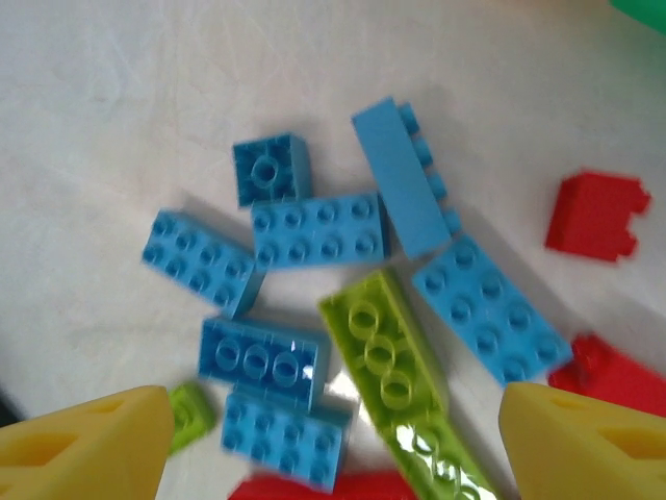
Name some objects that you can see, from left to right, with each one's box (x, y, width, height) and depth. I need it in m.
1. blue toy brick: [143, 210, 121, 108], 0.210 m
2. green plastic object: [169, 381, 47, 73], 0.233 m
3. blue toy brick: [199, 318, 132, 92], 0.200 m
4. blue toy brick: [222, 390, 129, 102], 0.200 m
5. blue toy brick: [233, 133, 79, 74], 0.196 m
6. blue toy brick: [252, 192, 138, 79], 0.186 m
7. green plastic object: [319, 269, 180, 231], 0.173 m
8. lime green toy brick: [319, 270, 128, 157], 0.176 m
9. blue toy brick: [352, 98, 108, 160], 0.166 m
10. lime green toy brick: [380, 413, 121, 87], 0.190 m
11. blue toy brick: [413, 234, 159, 151], 0.172 m
12. red toy brick: [545, 169, 106, 93], 0.145 m
13. red toy brick: [548, 334, 118, 84], 0.150 m

